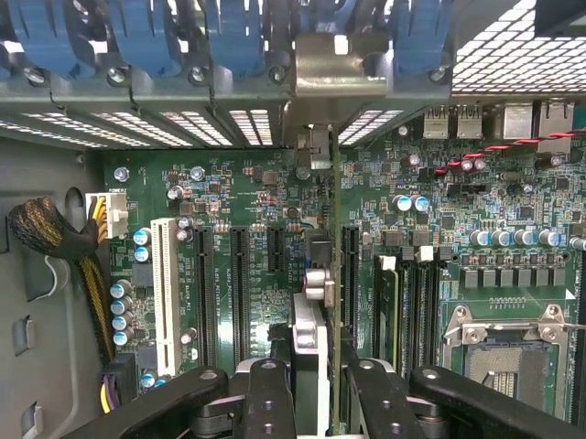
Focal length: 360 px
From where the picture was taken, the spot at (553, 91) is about 16 centimeters away.
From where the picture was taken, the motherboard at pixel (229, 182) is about 20 centimeters away.
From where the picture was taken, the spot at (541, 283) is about 21 centimeters away.
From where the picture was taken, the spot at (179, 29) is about 8 centimeters away.
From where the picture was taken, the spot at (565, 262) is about 21 centimeters away.
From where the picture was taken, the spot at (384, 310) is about 20 centimeters away.
